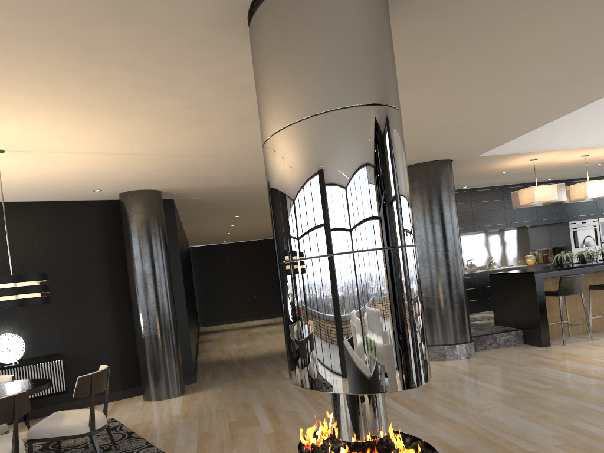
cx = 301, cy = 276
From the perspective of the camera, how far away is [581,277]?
287 inches

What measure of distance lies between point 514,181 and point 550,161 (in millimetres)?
1905

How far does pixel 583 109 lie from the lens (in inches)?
294

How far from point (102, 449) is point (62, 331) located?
2464 mm

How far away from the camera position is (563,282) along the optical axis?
7249 millimetres

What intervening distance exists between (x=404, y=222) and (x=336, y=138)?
1.48ft

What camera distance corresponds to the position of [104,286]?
7.06m

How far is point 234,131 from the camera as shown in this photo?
4608mm

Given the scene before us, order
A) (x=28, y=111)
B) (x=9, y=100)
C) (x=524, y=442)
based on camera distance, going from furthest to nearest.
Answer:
1. (x=524, y=442)
2. (x=28, y=111)
3. (x=9, y=100)

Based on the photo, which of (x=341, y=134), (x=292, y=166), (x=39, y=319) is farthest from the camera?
(x=39, y=319)

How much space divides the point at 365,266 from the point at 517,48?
2.29m

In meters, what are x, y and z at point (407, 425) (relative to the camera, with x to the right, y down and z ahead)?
(0.92, 1.30, 4.53)

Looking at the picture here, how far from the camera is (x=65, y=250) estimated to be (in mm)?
6820

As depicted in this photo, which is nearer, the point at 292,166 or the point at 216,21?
the point at 292,166

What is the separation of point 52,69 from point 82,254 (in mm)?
4348

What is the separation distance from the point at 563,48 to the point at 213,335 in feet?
39.2

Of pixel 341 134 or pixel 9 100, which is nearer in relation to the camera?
pixel 341 134

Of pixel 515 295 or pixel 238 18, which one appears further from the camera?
pixel 515 295

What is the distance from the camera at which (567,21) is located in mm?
3117

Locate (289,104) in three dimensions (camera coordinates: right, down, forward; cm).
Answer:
(-6, -75, 228)

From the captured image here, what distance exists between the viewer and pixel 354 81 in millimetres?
2131

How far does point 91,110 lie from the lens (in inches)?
145

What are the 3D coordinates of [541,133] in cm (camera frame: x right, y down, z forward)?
(337, -201, 734)
